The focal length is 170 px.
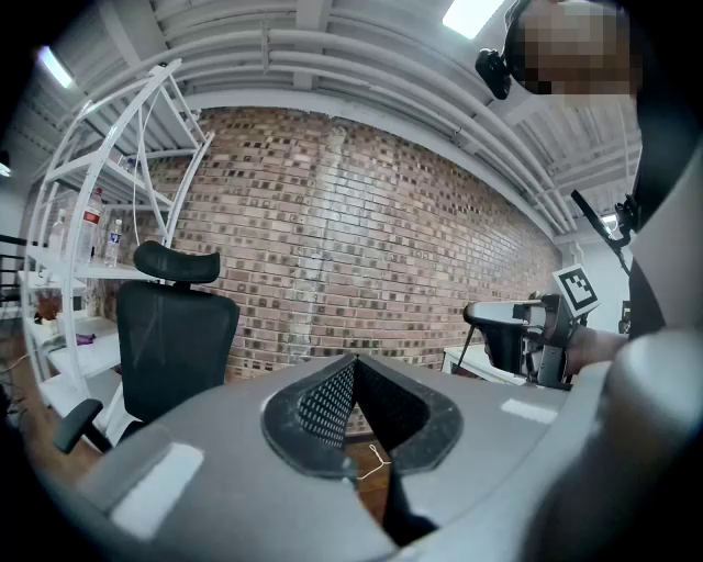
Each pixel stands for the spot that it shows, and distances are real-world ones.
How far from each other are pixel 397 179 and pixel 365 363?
1238 mm

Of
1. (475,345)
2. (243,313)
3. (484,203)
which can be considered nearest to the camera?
(243,313)

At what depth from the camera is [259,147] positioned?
0.825m

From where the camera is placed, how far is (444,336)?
1100 mm

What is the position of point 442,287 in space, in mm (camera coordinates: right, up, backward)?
(629, -83, -1105)

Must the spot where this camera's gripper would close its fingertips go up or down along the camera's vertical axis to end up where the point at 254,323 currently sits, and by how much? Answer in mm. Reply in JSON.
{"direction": "down", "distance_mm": 205}

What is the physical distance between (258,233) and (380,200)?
2.498ft

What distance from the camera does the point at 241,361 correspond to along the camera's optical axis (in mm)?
765

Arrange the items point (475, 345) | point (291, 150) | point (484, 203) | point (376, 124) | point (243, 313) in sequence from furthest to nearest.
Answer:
point (484, 203) > point (475, 345) > point (376, 124) > point (291, 150) > point (243, 313)

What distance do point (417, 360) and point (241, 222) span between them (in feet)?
4.634

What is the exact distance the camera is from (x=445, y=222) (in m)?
1.143

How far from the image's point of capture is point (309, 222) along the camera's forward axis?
89.5cm

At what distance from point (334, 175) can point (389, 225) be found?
47.1 cm

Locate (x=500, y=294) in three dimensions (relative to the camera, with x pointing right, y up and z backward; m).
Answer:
(1.422, -0.188, -1.304)

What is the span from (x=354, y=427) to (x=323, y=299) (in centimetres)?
88.8

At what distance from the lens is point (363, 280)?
959 mm

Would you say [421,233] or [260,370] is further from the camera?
[421,233]

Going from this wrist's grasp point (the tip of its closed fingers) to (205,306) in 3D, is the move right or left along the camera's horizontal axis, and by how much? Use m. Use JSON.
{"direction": "left", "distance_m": 0.557}

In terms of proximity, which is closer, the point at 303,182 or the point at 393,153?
the point at 303,182

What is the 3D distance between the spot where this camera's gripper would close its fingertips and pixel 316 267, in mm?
821

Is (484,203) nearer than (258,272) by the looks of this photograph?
No

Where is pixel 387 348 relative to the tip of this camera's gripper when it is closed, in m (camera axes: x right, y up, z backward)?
(0.200, -0.406, -0.872)

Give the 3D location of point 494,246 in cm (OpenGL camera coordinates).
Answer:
(135.2, 28.0, -130.5)

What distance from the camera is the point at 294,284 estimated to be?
86.4cm

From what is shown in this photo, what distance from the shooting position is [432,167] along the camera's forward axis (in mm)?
1147

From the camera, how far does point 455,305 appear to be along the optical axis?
3.720 ft

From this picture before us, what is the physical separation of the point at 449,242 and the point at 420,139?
92.3cm
